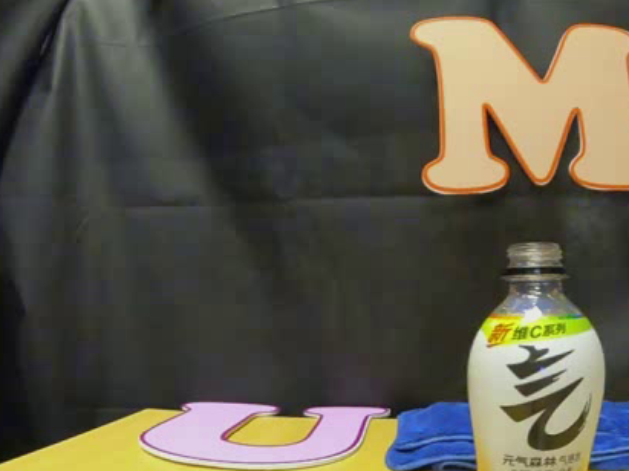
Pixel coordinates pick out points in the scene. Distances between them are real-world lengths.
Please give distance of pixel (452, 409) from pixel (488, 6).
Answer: 72.2 centimetres
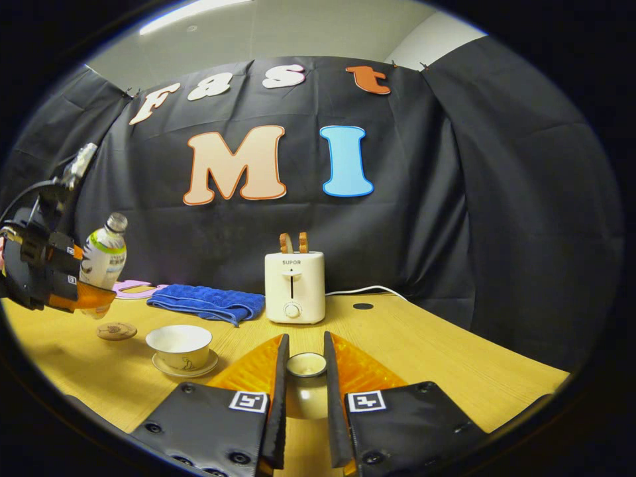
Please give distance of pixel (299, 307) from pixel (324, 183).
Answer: 47.8 centimetres
